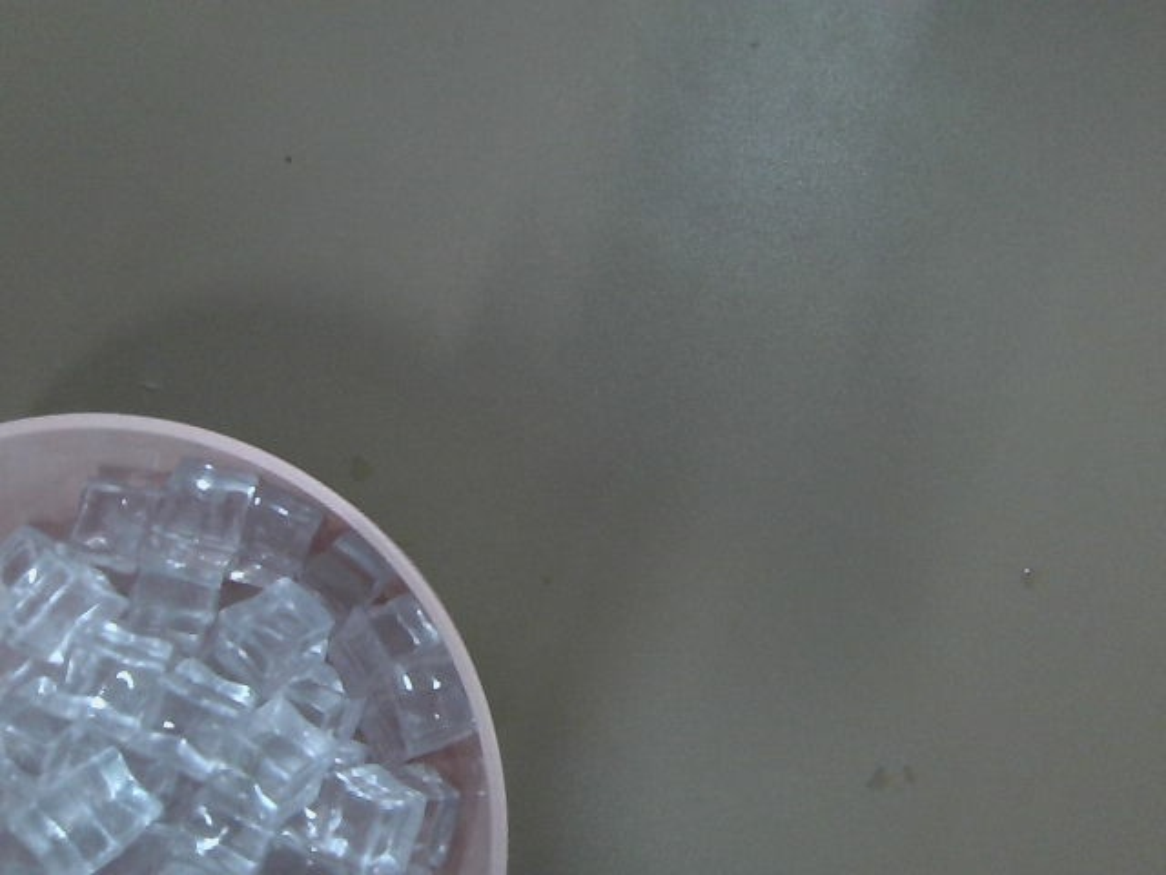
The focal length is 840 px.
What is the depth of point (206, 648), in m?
0.240
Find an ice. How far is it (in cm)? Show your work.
Location: (281, 527)
Edge pixels: (245, 530), (306, 553)
Apparent size = √((306 − 245)² + (553 − 530)²) = 65 px
True size ≈ 1.8 cm
Depth = focal length × true size / apparent size = 840 × 1.8 / 65 = 23.3 cm
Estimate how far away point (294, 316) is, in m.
0.302
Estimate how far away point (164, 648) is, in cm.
23.9
